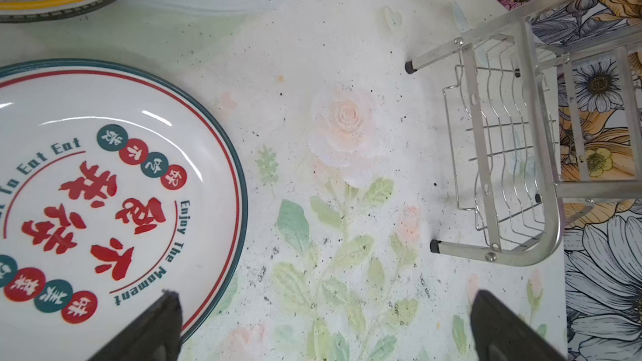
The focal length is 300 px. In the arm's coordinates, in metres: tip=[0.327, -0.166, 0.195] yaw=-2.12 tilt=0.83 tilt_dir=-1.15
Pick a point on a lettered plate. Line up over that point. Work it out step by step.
Lettered plate: at (83, 185)
Where the gripper would land: (212, 248)
Gap right in the image ≈ -0.085 m
Gap up in the image ≈ 0.043 m
Image right, in the arm's axes = (cos(yaw), sin(yaw)) = (cos(-2.12), sin(-2.12)) = (-0.522, -0.853)
Image up, in the arm's axes = (-sin(yaw), cos(yaw)) = (0.853, -0.522)
Move = gap right × image right + gap up × image up = -0.085 × (-0.522, -0.853) + 0.043 × (0.853, -0.522) = (0.081, 0.050) m
Goal = tip + move = (0.327, -0.166) + (0.081, 0.050) = (0.408, -0.116) m
Length of the move = √(0.081² + 0.050²) = 0.095 m
Already lined up (within 0.02 m)? 0.095 ≥ 0.02, so no
